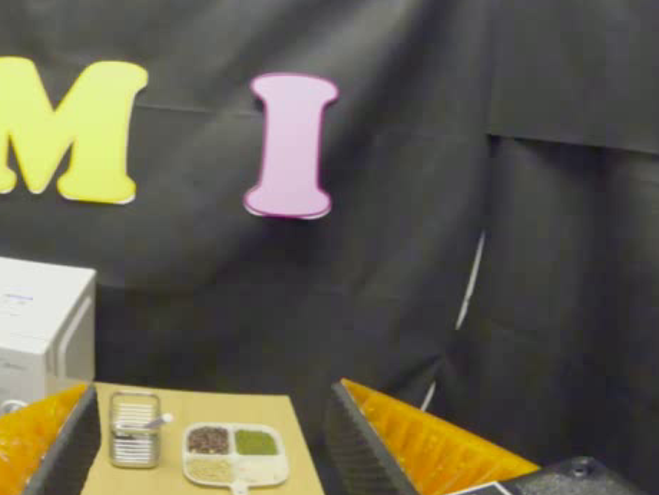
**Question:** Could you estimate how far pixel (x=570, y=324) is from the camera?
[A] 74.8 cm
[B] 47.4 cm
**Answer:** [A] 74.8 cm

**Question:** Could you estimate how far pixel (x=207, y=223) is from the camera?
[A] 47.6 cm
[B] 83.6 cm
**Answer:** [B] 83.6 cm

**Question:** Could you estimate how far pixel (x=354, y=35) is from the camera?
[A] 82.3 cm
[B] 51.5 cm
**Answer:** [A] 82.3 cm

**Question:** Could you estimate how far pixel (x=523, y=296) is from the camera?
[A] 226.4 cm
[B] 86.3 cm
[C] 53.3 cm
[D] 139.8 cm
**Answer:** [B] 86.3 cm

**Question:** Could you estimate how far pixel (x=105, y=195) is from the camera?
[A] 41.6 cm
[B] 12.0 cm
[C] 77.4 cm
[D] 22.4 cm
**Answer:** [C] 77.4 cm

**Question:** Could you estimate how far pixel (x=357, y=243) is from the camera?
[A] 49.3 cm
[B] 92.9 cm
**Answer:** [B] 92.9 cm

**Question:** Is distance camera to pixel (x=138, y=314) smaller than 180 cm?
[A] No
[B] Yes
**Answer:** [B] Yes

